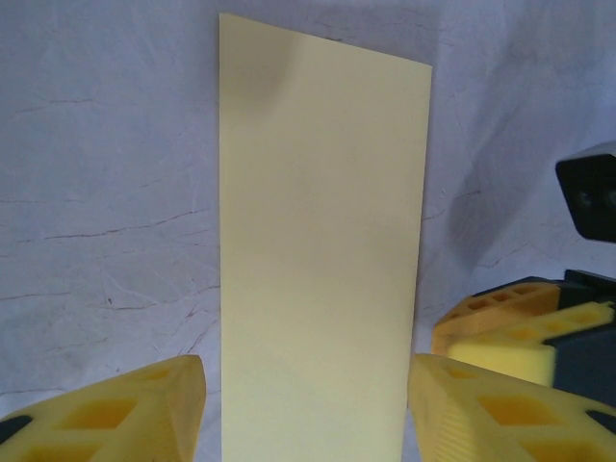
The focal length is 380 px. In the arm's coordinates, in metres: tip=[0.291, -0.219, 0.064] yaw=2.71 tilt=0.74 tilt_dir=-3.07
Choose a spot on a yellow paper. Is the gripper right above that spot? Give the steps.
Yellow paper: at (323, 117)
Going straight down, the gripper lands at: (221, 323)
Offset right in the picture ≈ 0.043 m
Offset up in the picture ≈ 0.072 m
Picture right, in the arm's axes = (cos(yaw), sin(yaw)) = (cos(2.71), sin(2.71)) = (-0.908, 0.418)
Picture up, in the arm's axes = (-sin(yaw), cos(yaw)) = (-0.418, -0.908)
Move = offset right × picture right + offset up × picture up = 0.043 × (-0.908, 0.418) + 0.072 × (-0.418, -0.908) = (-0.069, -0.047) m
Target = tip + move = (0.291, -0.219) + (-0.069, -0.047) = (0.222, -0.266) m
Distance to move = √((-0.069)² + (-0.047)²) = 0.083 m
Lined up (within 0.02 m)? 0.083 ≥ 0.02, so no
